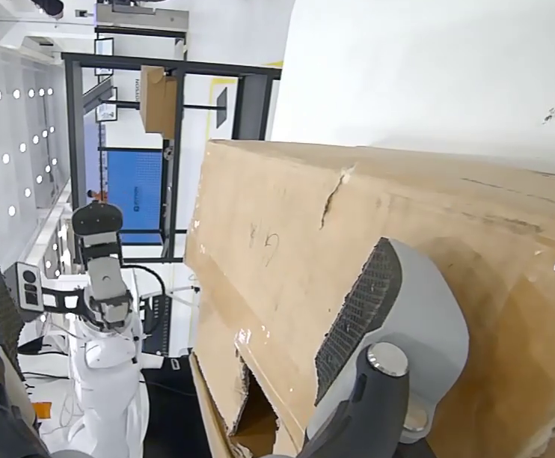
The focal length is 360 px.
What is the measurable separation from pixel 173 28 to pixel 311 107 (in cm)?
420.6

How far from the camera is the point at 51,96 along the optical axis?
5.815 metres

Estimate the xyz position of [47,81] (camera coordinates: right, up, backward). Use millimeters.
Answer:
(-4105, 2704, -5764)

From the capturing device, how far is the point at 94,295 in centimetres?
36.5

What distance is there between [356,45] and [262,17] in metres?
2.173

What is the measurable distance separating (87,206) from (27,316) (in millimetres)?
138

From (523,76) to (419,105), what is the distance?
8.2cm

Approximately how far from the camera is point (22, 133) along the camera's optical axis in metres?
5.589

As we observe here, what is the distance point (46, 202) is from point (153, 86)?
6.020 meters

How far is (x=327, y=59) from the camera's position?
440 millimetres

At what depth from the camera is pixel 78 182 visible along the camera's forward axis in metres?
1.209

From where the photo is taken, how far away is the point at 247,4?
8.029 ft

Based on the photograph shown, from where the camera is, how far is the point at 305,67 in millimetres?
480

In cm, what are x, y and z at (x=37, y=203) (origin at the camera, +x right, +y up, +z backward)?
(-439.1, 49.4, -579.3)

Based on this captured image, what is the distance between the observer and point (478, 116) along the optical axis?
0.886 ft

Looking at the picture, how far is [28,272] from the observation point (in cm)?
35.9

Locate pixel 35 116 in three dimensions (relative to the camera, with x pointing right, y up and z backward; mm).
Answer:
(-4306, 2058, -5684)
